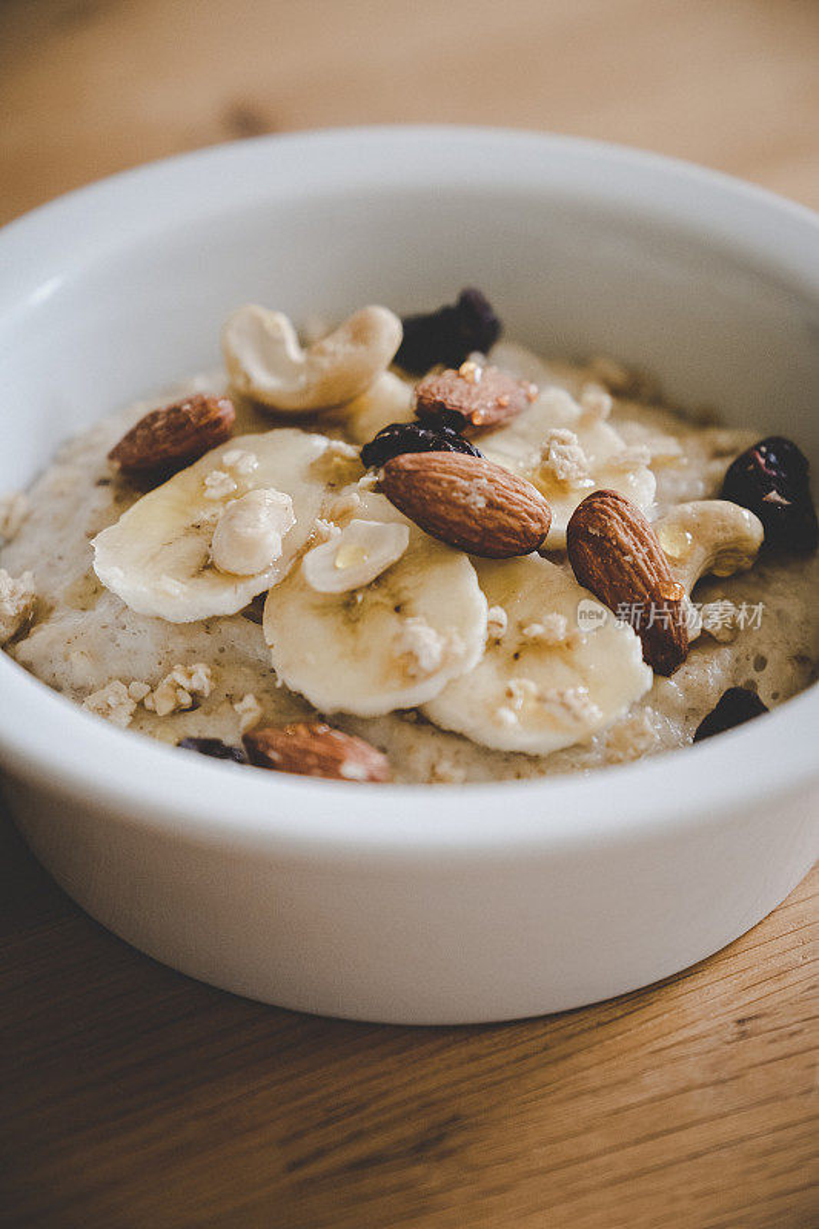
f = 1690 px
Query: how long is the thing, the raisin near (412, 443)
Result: It's about 0.015 m long.
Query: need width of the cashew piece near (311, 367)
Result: 0.014 m
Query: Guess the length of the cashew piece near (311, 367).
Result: About 0.024 m, I think.
